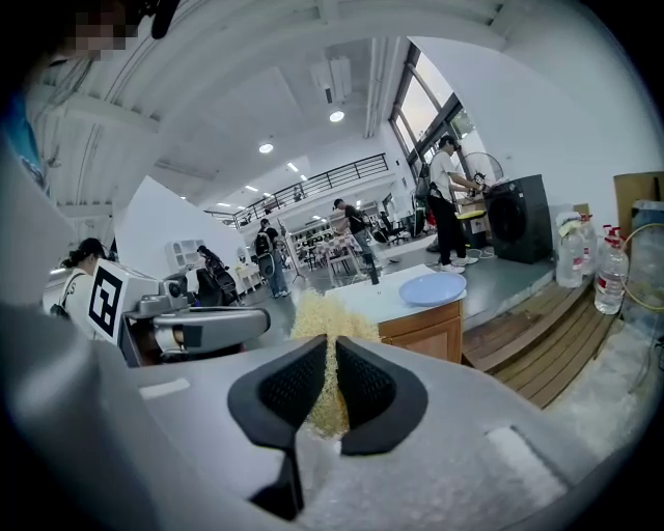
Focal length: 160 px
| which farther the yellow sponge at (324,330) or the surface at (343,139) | the surface at (343,139) |
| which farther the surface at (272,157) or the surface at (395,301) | the surface at (272,157) |
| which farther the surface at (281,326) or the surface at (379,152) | the surface at (379,152) |
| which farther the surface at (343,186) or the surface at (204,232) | the surface at (343,186) |
